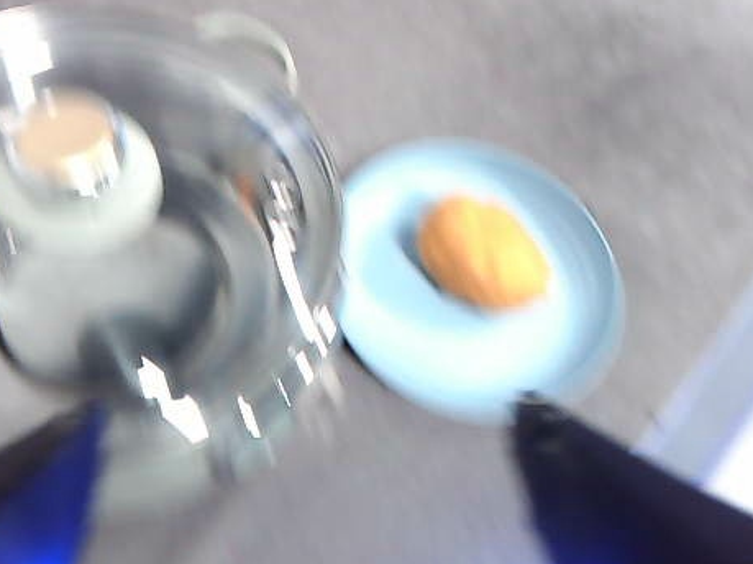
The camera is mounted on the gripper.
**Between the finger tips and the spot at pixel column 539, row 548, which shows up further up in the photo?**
The finger tips are further up in the photo.

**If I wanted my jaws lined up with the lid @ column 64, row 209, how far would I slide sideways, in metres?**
0.102 meters to the left.

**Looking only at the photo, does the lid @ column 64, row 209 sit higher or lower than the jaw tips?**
The lid @ column 64, row 209 is higher in the photo.

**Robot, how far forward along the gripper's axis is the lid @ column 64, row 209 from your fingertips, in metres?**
About 0.184 meters, forward only.

